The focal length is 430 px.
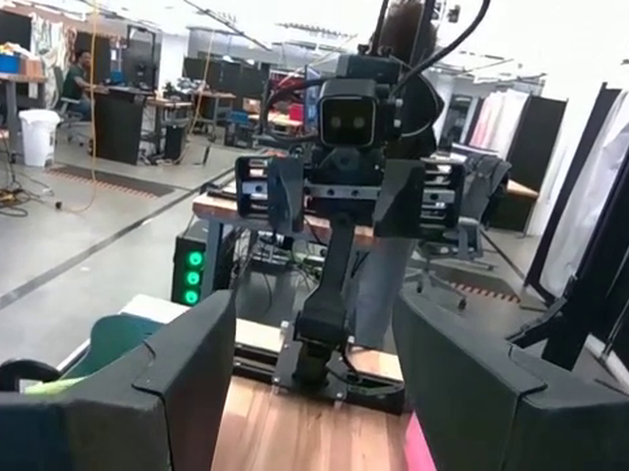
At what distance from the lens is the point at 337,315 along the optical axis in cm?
69.3

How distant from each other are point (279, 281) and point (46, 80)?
4.175 metres

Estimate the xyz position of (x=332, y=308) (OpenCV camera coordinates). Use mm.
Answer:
(27, 119, 699)

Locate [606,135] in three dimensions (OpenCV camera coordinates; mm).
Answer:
(2187, -754, 3362)

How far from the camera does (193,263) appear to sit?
89.89 inches

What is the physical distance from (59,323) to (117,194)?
2.524 meters

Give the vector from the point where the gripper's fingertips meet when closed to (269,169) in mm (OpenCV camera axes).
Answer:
(-38, -73, 228)

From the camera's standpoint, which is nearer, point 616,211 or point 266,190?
point 266,190

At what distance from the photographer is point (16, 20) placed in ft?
14.645

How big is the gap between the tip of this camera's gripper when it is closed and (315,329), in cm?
59.4

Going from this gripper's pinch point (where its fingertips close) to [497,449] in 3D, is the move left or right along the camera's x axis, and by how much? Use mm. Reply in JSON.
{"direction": "right", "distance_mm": 27}

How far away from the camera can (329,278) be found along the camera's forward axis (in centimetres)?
70.3

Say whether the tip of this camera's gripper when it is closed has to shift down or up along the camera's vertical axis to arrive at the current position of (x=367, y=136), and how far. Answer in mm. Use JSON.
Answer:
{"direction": "up", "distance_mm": 101}

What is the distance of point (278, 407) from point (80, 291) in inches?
90.40

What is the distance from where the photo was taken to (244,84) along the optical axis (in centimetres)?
546.8

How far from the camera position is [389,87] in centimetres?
39.0

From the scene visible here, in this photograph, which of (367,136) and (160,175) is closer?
(367,136)

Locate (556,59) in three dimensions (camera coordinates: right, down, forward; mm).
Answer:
(2546, -1865, 4688)

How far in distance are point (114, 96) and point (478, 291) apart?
15.743ft

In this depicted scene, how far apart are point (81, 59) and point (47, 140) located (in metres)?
1.206

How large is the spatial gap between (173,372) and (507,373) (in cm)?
5.1

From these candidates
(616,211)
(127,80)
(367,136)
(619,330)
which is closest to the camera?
(367,136)

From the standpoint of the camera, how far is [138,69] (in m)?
5.298

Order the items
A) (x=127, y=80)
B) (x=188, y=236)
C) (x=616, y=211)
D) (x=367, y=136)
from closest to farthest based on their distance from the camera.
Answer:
(x=367, y=136) → (x=616, y=211) → (x=188, y=236) → (x=127, y=80)

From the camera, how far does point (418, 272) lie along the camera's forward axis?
3.494m

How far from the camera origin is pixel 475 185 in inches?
126.33
